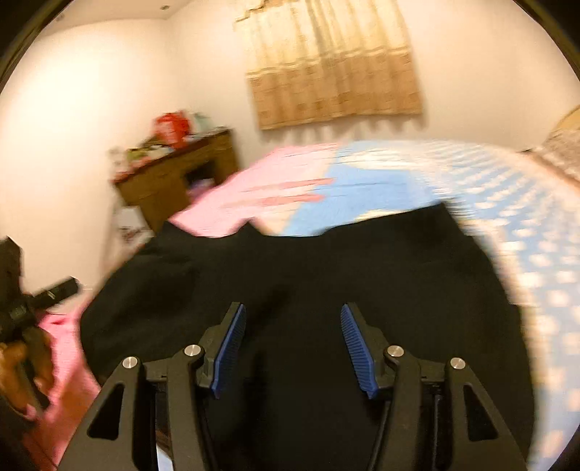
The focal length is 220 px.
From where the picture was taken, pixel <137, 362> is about 6.1 cm away.
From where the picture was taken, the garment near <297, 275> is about 20.6 cm away.
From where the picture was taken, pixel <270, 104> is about 156.1 cm away.
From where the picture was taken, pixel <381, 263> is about 20.2 cm away.
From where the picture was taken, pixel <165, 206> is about 131.6 cm away.
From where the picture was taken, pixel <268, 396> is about 12.0 cm away.
